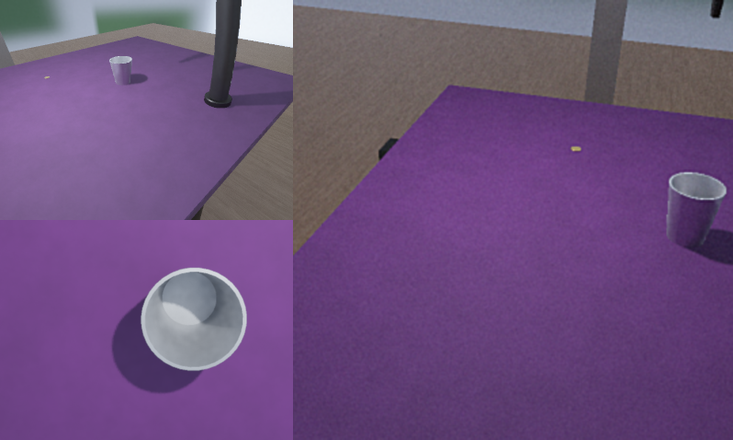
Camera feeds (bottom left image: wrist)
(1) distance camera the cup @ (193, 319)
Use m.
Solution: Approximately 0.483 metres
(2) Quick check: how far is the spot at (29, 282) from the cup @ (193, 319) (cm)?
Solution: Approximately 17.1 centimetres
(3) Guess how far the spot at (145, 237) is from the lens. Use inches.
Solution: Approximately 18.4 inches
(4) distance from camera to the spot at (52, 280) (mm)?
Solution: Approximately 484 millimetres
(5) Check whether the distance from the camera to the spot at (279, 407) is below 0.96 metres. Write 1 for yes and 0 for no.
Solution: 1
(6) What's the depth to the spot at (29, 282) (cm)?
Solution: Approximately 48.6 centimetres
